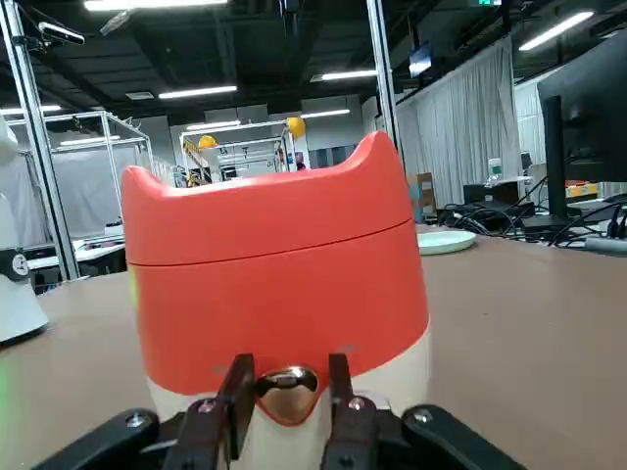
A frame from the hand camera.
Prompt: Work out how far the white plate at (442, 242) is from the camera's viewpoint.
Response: 85.6cm

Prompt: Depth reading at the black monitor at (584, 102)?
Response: 89.1cm

